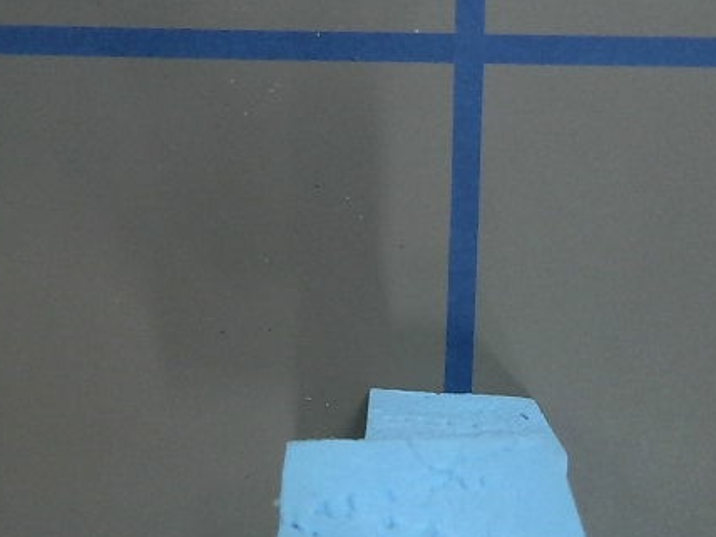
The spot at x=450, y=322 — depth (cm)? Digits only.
27.7

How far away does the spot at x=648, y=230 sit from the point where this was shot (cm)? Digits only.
27.0

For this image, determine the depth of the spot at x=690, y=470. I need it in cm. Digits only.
28.0

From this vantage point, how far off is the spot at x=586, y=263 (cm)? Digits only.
27.2

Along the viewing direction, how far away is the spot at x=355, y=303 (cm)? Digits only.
27.8

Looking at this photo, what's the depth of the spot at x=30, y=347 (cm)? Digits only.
28.5

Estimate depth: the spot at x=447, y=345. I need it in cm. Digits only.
27.8

